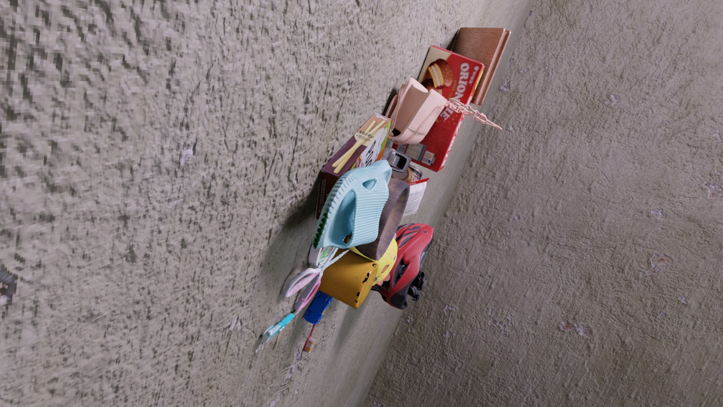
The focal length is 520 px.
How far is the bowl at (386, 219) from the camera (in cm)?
99.8
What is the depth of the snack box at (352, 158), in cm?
84.3
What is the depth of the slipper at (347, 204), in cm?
80.0
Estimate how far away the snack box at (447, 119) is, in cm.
108.2
